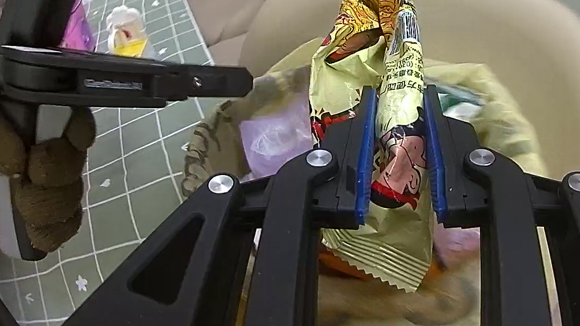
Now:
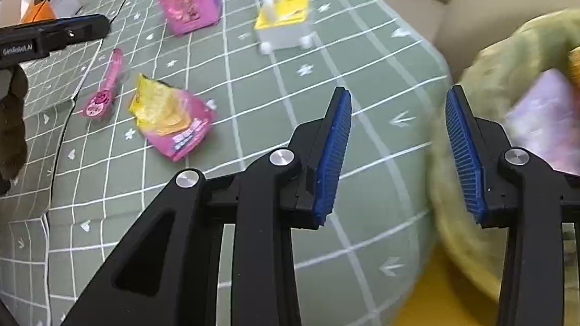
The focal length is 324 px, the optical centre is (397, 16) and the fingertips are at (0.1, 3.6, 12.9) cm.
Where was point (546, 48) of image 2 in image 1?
[294, 85]
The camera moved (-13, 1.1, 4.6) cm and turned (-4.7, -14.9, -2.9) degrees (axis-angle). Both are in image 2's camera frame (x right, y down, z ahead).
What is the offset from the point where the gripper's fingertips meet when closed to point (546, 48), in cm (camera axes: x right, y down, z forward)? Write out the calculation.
Match in image 1: (294, 85)
Lens distortion: too large to triangulate
Depth by eye ≈ 22.6 cm
Right of the camera ≈ 11.3 cm
Down from the camera ≈ 2.4 cm
Offset = (right, down, depth) - fingertips = (11.3, 2.4, 22.6) - (0.1, 3.6, 12.9) = (11.2, -1.2, 9.7) cm
Between the fingers? no
